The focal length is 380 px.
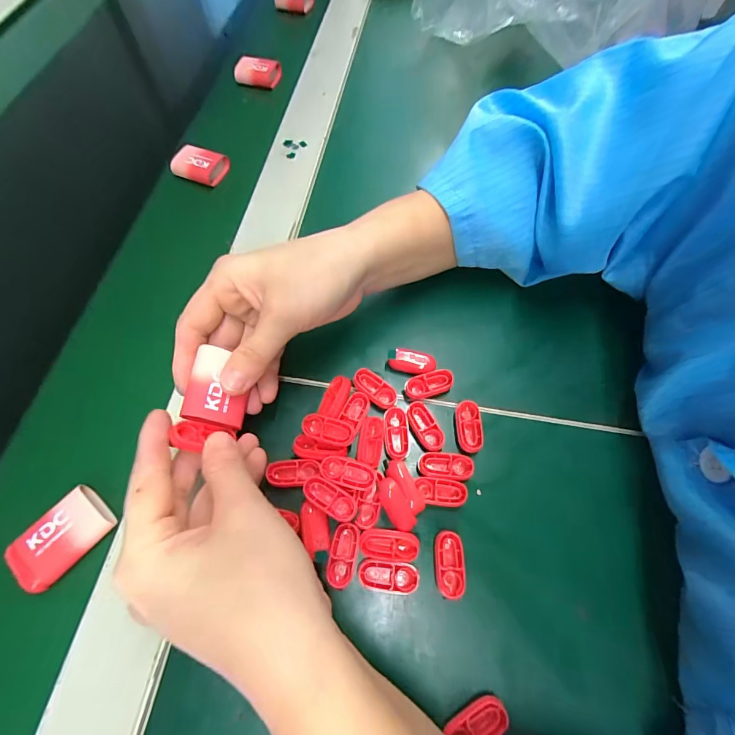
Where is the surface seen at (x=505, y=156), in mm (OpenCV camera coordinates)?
(93, -143, 258)

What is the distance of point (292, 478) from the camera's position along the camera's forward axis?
23.7 cm

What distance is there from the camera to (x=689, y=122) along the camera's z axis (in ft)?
0.631

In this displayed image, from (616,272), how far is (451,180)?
136 millimetres

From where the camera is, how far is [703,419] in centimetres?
21.9

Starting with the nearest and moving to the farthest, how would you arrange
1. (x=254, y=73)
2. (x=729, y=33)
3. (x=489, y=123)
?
(x=729, y=33), (x=489, y=123), (x=254, y=73)

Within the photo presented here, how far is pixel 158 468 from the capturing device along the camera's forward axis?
0.177m

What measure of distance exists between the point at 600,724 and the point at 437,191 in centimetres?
30.9

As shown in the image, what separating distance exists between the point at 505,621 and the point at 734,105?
285 millimetres

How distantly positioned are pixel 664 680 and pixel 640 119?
11.92 inches

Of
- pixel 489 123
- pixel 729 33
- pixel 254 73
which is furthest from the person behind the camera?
pixel 254 73

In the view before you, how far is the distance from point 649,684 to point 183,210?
2.334 feet

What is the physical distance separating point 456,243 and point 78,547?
0.302 metres

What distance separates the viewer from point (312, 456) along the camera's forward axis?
24.0cm

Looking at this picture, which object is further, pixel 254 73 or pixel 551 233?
pixel 254 73

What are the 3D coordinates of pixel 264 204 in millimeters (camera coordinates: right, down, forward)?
(-95, -150, 352)

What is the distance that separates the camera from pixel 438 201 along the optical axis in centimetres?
24.6

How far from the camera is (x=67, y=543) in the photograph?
22.0 centimetres

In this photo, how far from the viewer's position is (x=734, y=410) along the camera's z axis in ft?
0.651

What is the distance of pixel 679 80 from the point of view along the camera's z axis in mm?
201

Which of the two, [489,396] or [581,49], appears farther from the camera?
[581,49]

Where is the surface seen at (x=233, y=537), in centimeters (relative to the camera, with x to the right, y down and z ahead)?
(-5.4, 6.9, 15.5)

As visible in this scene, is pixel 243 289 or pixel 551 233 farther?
pixel 551 233
